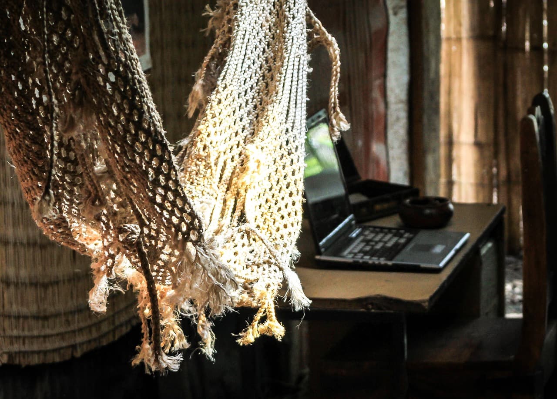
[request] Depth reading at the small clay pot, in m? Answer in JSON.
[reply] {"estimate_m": 2.77}
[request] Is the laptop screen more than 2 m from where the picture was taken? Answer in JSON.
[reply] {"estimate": true}
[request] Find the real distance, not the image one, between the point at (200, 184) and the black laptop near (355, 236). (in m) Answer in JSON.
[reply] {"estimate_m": 0.81}
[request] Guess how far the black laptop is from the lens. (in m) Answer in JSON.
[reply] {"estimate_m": 2.68}
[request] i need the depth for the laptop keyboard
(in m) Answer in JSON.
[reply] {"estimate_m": 2.61}
